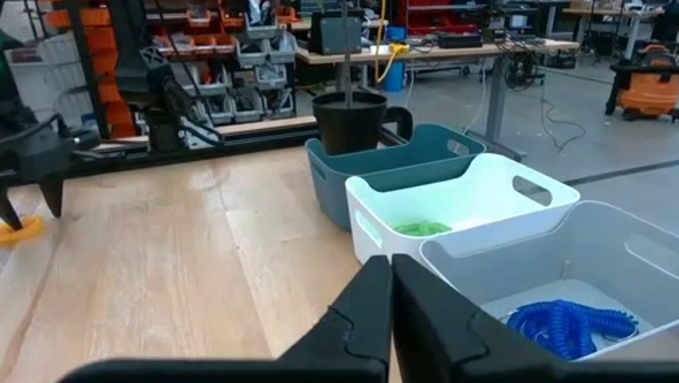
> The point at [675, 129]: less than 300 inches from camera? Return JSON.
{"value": true}
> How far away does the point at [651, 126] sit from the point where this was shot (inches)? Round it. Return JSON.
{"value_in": 137}
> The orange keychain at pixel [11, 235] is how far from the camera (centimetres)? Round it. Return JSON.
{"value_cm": 50}
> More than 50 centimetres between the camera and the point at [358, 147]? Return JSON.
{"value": true}
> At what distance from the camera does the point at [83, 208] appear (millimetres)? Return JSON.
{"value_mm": 572}
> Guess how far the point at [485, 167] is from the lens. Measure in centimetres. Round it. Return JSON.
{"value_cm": 49}
